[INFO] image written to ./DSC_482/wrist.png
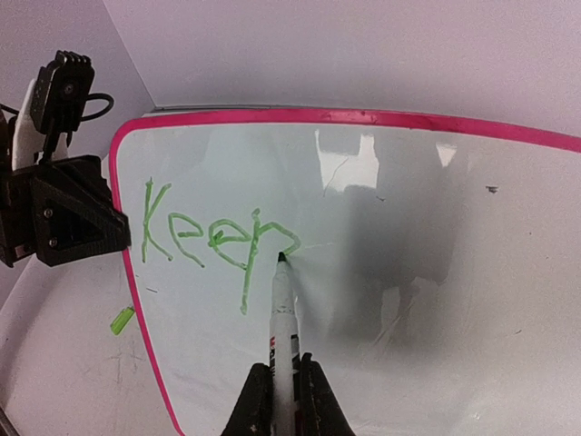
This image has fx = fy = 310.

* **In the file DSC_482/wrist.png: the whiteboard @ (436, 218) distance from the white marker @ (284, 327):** 3.0 inches
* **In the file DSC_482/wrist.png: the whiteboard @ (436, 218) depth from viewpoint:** 4.7 inches
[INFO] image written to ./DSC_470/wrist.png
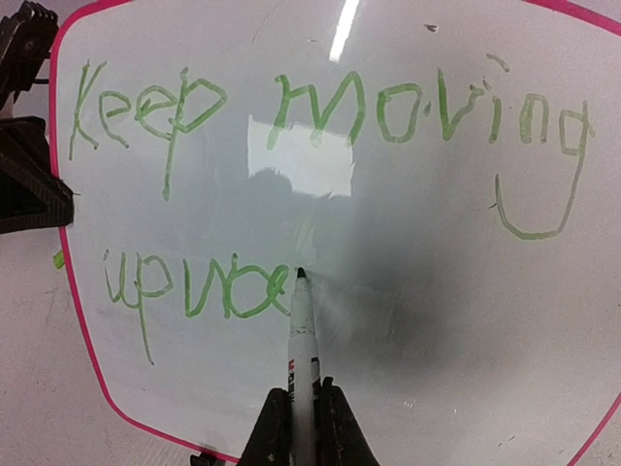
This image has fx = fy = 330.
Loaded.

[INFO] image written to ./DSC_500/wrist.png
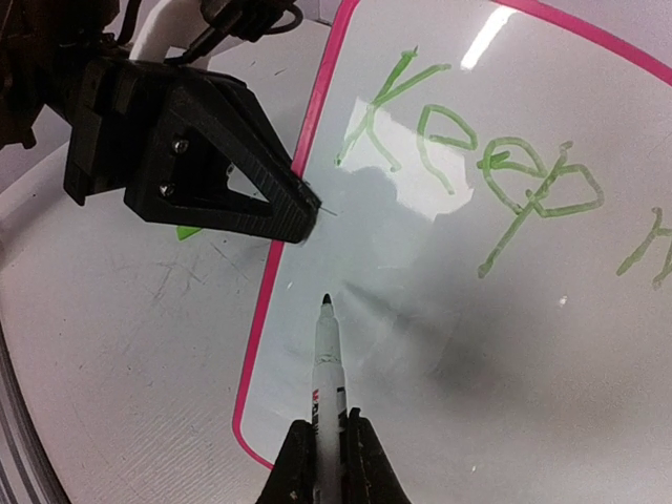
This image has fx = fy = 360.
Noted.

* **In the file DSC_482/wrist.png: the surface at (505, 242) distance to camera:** 4.5 inches
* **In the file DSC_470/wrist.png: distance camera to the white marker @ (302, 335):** 4.3 inches
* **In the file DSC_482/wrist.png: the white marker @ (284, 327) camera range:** 4.1 inches
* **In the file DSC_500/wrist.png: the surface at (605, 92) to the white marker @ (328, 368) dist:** 5.0 inches
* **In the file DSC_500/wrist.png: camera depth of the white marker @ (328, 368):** 4.1 inches
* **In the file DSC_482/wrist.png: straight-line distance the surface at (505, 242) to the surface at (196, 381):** 7.8 inches
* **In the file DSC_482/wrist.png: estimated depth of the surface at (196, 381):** 7.3 inches
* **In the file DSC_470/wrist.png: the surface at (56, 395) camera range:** 9.4 inches
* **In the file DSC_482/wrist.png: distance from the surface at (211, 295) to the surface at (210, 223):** 1.6 inches
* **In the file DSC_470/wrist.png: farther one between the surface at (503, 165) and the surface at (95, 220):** the surface at (95, 220)
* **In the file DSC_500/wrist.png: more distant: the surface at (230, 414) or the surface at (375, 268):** the surface at (230, 414)
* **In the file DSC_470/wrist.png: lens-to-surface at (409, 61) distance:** 4.0 inches
